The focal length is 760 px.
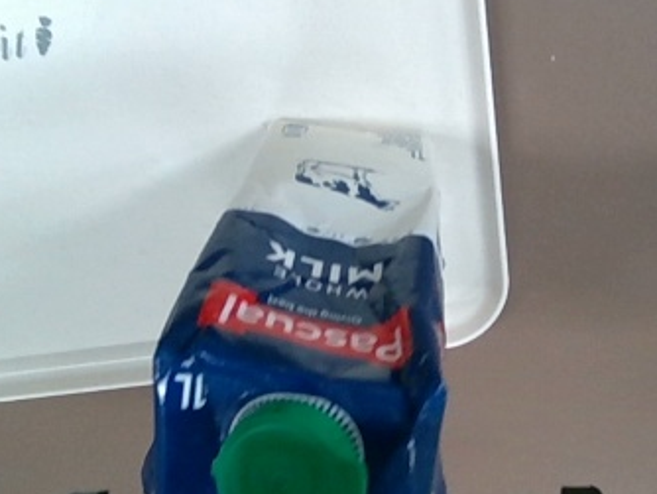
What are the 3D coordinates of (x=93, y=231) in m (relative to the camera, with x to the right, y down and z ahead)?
(-0.113, -0.008, 0.377)

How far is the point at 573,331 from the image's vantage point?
1.258ft

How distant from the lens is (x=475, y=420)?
408 millimetres

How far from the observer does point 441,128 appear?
34.3 centimetres

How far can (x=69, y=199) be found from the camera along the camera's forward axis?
37.1 centimetres

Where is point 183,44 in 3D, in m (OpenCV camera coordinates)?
(-0.063, -0.090, 0.339)

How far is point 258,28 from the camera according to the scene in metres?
0.333

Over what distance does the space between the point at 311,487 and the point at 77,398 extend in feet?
0.919

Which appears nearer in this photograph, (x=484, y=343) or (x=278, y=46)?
(x=278, y=46)

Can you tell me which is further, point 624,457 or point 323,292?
point 624,457

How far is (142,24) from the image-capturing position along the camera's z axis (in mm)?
337

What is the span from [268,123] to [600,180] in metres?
0.158

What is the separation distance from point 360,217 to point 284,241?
0.109ft

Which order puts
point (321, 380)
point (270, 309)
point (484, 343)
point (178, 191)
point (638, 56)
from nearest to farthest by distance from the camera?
point (321, 380) < point (270, 309) < point (638, 56) < point (178, 191) < point (484, 343)

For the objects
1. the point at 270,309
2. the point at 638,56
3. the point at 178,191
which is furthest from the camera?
the point at 178,191

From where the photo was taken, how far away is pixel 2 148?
36.4cm

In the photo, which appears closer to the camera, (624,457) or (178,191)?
(178,191)

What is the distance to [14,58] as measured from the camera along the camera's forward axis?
0.347m

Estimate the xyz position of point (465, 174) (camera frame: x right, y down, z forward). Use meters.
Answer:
(0.064, -0.034, 0.350)

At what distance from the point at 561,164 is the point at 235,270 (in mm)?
201

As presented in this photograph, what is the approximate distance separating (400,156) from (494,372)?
14.6 cm

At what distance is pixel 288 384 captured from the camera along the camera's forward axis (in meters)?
0.178

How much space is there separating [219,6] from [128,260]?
0.131 meters
